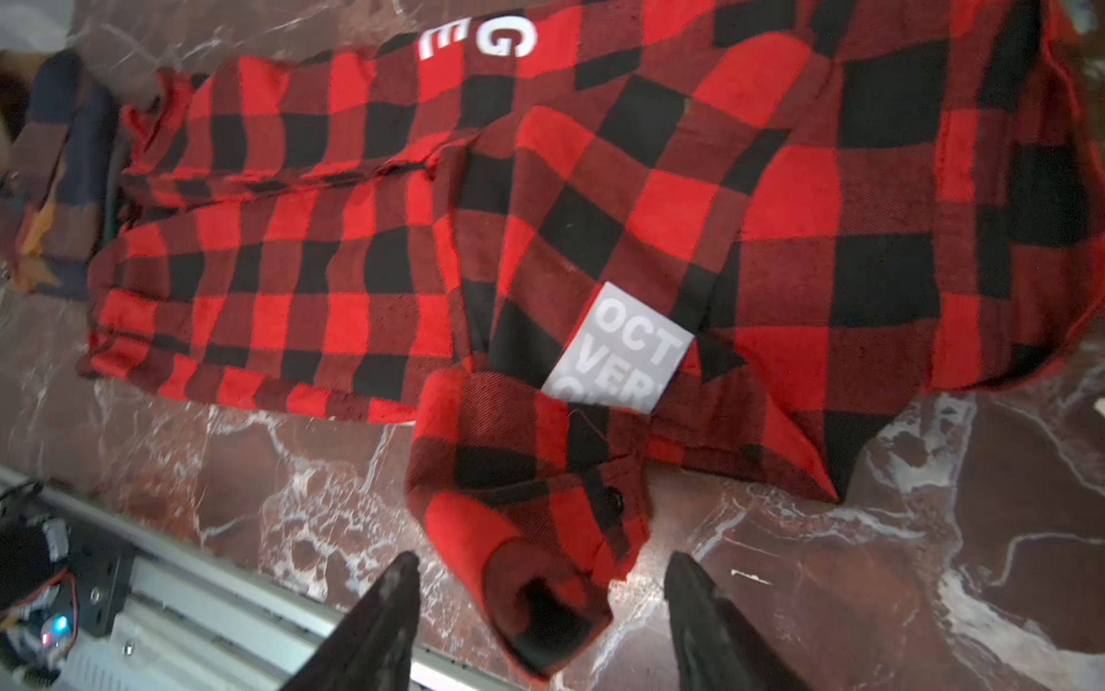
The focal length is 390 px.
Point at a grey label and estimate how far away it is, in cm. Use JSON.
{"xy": [622, 350], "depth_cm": 19.3}
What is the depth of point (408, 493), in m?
0.14
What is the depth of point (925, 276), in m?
0.17
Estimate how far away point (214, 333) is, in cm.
31.0
